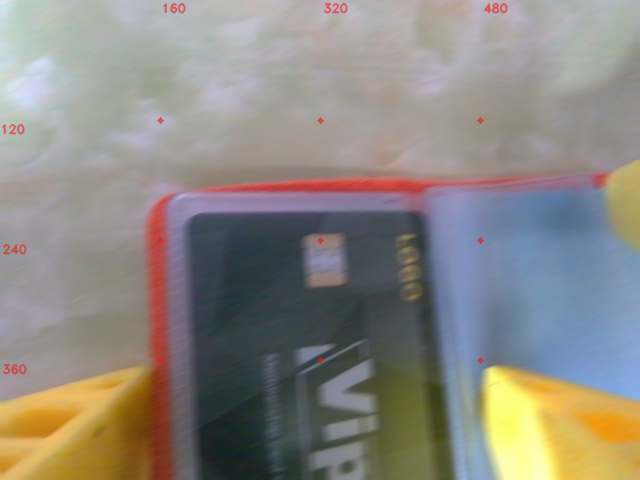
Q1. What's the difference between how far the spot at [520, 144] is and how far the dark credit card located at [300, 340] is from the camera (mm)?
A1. 31

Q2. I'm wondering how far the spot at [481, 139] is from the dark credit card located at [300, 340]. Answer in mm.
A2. 77

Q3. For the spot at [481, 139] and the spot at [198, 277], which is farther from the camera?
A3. spot at [481, 139]

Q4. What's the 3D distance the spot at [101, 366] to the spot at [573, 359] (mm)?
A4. 112

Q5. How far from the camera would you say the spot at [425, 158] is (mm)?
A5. 109

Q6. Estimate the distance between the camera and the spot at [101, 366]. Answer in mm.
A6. 94

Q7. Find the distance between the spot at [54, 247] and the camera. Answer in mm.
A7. 97

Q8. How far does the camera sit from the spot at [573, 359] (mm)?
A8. 91

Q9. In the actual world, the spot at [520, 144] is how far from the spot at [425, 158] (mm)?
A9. 29

